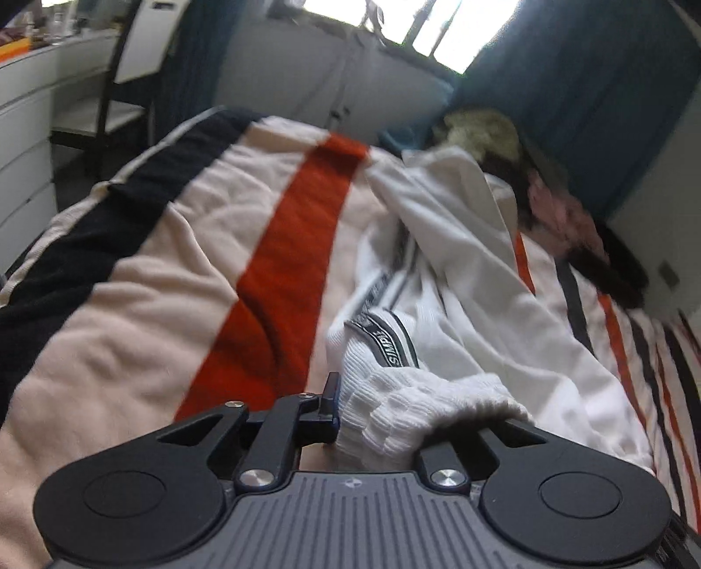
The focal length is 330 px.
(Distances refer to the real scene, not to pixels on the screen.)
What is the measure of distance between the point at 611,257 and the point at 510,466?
7.049 ft

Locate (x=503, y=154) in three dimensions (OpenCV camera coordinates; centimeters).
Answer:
(67.7, -68.8, 125.8)

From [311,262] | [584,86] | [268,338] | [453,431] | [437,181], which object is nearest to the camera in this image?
[453,431]

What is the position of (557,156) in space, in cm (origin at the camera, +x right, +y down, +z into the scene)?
(117.0, -86.3, 147.5)

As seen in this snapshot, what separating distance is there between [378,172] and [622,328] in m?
0.864

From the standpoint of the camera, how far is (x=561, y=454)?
0.061 meters

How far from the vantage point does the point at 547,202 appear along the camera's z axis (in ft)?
4.108

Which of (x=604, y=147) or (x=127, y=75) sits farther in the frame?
(x=604, y=147)

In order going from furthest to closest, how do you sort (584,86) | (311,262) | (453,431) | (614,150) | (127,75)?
(614,150)
(584,86)
(127,75)
(311,262)
(453,431)

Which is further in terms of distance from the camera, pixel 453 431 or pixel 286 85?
pixel 286 85

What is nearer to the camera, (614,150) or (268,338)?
(268,338)

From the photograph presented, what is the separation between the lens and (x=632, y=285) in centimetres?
135.9

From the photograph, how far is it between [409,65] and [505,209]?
130.4 cm

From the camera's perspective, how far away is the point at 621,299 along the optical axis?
1.184 meters

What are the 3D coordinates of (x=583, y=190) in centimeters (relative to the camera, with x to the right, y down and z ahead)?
(144.9, -72.9, 159.9)

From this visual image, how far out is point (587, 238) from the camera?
1282 mm

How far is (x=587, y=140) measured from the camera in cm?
136.8

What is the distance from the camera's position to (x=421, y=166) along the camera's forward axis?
48.3 cm

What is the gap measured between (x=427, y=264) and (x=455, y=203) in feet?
0.402

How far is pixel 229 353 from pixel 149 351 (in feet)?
0.212

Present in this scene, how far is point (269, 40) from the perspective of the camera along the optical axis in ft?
3.947

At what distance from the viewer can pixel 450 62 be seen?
1338mm

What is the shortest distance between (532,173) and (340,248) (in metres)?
1.320
